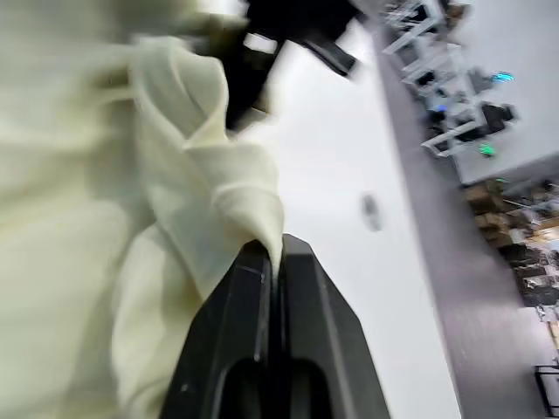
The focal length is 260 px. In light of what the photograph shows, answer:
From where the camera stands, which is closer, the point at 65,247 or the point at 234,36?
the point at 65,247

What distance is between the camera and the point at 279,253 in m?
0.075

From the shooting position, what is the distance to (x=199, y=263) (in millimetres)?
105

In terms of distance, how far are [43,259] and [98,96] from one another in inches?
3.46

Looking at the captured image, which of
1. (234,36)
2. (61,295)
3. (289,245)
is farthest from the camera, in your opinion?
(234,36)

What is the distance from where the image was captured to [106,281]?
0.114m

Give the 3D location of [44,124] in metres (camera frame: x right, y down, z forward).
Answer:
(-0.108, -0.046, 0.121)

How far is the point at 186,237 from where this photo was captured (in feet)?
0.370

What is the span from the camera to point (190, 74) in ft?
0.407

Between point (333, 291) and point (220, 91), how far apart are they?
10.3 centimetres

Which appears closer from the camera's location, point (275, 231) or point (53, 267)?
point (275, 231)

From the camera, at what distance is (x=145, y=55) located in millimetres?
134

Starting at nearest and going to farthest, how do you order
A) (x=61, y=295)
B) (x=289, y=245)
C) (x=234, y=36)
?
(x=289, y=245), (x=61, y=295), (x=234, y=36)

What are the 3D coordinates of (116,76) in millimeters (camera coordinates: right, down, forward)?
(-91, -82, 147)

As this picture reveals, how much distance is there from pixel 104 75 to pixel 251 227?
0.135 m

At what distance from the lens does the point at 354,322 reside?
62 mm

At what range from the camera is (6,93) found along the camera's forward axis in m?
0.114

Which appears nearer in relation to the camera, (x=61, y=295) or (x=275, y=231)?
(x=275, y=231)

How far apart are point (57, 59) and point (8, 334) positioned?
0.426 ft

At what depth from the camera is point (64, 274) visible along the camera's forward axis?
110mm

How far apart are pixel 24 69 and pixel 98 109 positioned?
0.033 meters

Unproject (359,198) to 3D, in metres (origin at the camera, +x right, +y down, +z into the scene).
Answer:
(0.104, -0.033, 0.348)
